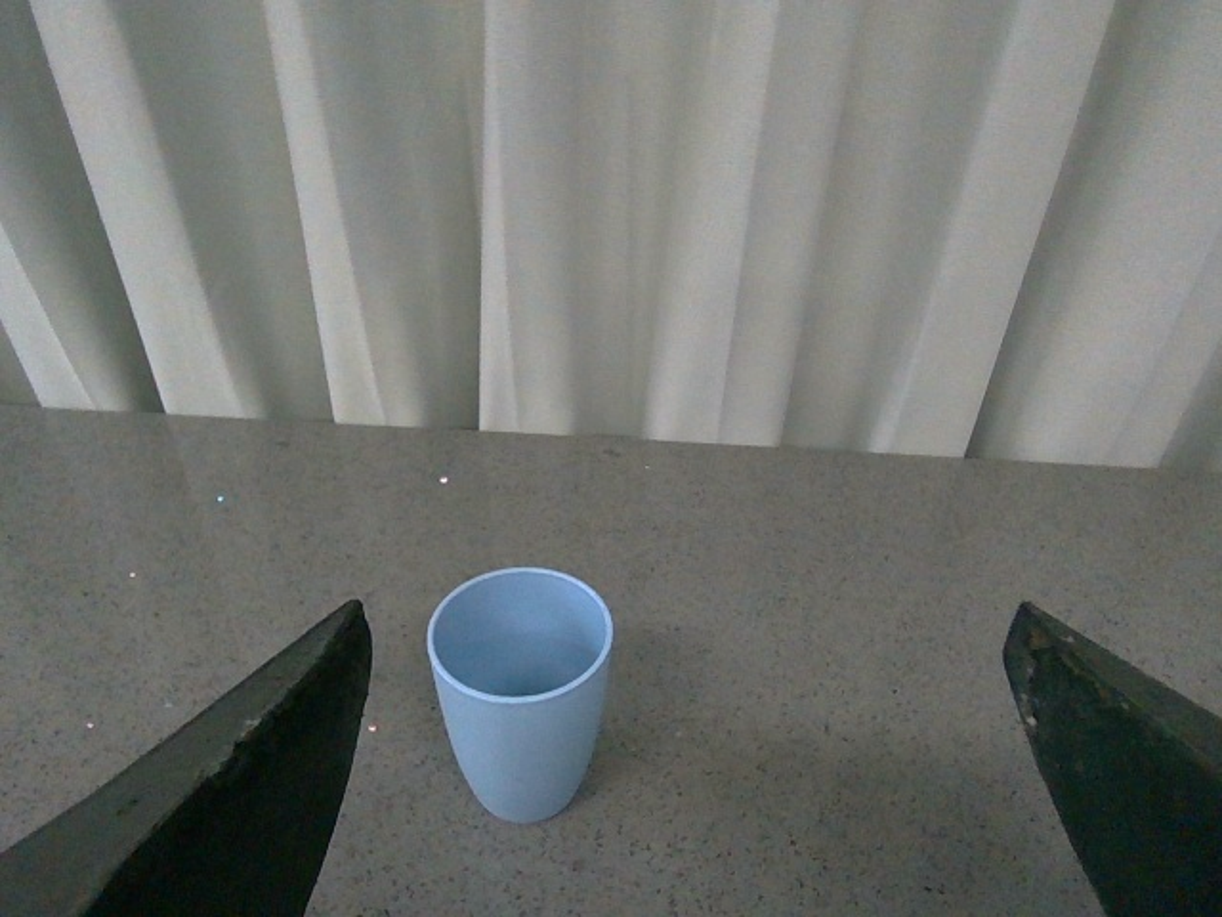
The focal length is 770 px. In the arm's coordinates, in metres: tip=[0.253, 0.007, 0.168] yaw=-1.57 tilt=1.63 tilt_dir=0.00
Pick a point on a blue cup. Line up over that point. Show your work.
Blue cup: pixel (520, 639)
Spot straight below the gripper: below the picture
Error right in the picture: about -0.048 m
Error up in the picture: about 0.224 m
Picture right, in the arm's axes = (cos(yaw), sin(yaw)) = (cos(-1.57), sin(-1.57)) = (0.001, -1.000)
Picture up, in the arm's axes = (-sin(yaw), cos(yaw)) = (1.000, 0.001)
Move = error right * picture right + error up * picture up = -0.048 * (0.001, -1.000) + 0.224 * (1.000, 0.001) = (0.224, 0.048) m
Goal = tip + move = (0.253, 0.007) + (0.224, 0.048) = (0.477, 0.055) m
Length of the move = sqrt(0.224^2 + 0.048^2) = 0.229 m
Lined up before moving (within 0.02 m)? 0.229 >= 0.02, so no
